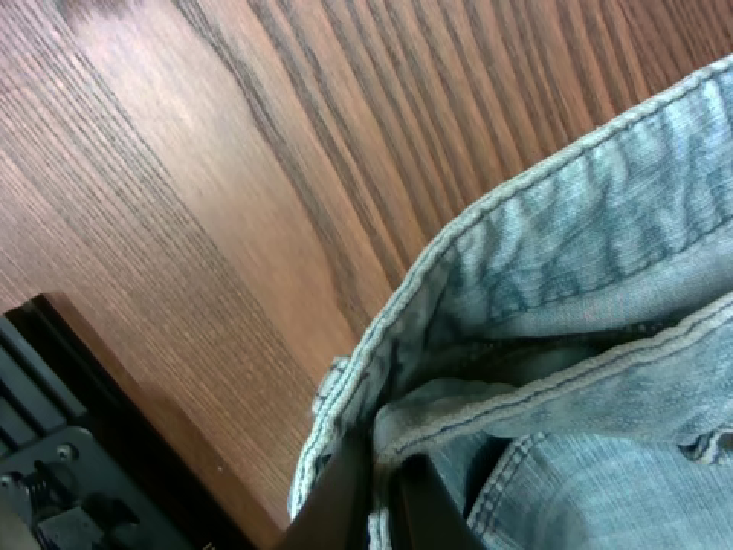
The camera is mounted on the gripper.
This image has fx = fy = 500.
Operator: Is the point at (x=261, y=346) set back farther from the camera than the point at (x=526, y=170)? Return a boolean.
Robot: True
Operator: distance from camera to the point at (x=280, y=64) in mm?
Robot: 160 mm.
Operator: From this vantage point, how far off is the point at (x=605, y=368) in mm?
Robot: 139 mm.
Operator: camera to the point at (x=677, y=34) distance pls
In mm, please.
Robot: 136 mm.
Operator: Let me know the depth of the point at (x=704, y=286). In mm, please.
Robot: 147 mm.
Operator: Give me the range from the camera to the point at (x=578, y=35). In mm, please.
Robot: 141 mm.
